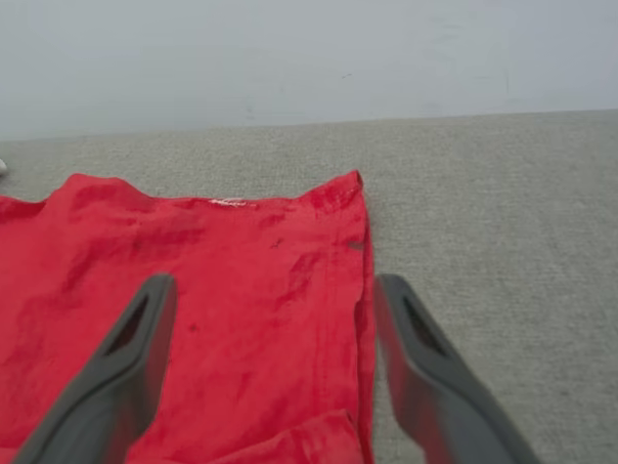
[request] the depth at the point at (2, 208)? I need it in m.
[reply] ~0.294 meters
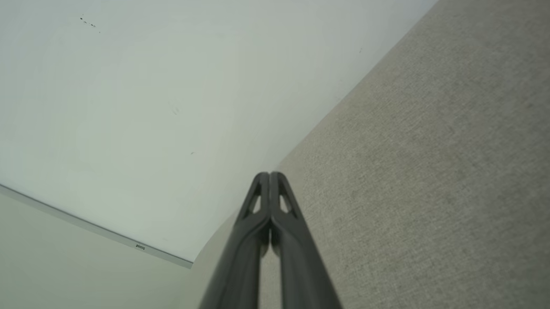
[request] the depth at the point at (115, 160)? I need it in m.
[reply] ~0.786 meters
